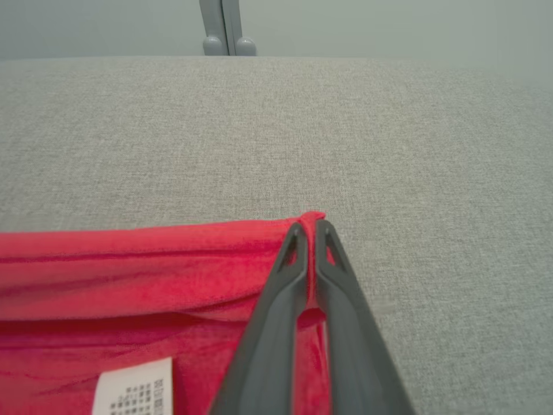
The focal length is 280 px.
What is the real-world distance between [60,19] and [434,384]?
2.591ft

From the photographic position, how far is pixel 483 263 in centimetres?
15.3

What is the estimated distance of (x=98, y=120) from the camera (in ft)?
0.72

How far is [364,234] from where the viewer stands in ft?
0.53

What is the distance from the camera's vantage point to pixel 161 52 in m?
0.60

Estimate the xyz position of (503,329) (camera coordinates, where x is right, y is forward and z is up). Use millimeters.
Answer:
(115, 133, -62)

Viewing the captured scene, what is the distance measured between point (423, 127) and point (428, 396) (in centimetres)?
18.7

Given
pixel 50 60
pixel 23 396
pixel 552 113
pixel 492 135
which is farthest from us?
pixel 50 60

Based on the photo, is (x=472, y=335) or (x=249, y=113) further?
(x=249, y=113)

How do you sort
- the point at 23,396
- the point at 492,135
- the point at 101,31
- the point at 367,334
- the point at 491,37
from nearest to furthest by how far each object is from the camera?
the point at 367,334 → the point at 23,396 → the point at 492,135 → the point at 491,37 → the point at 101,31

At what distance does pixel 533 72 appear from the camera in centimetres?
55.4

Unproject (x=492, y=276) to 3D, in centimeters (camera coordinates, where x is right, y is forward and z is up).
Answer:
(12.1, 14.9, -3.9)

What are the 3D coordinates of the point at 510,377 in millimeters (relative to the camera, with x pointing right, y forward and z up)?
(111, 122, -81)

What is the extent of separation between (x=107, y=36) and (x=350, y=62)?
542 mm

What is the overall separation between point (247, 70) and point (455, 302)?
0.25 meters

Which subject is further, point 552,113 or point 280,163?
point 552,113

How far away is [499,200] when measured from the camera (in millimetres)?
179

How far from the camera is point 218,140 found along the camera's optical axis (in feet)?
0.67

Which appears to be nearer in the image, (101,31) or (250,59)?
(250,59)

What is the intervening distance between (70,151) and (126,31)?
510mm

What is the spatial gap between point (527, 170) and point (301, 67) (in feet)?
0.70

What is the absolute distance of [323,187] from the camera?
18.1 cm

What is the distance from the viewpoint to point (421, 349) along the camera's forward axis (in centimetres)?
12.9
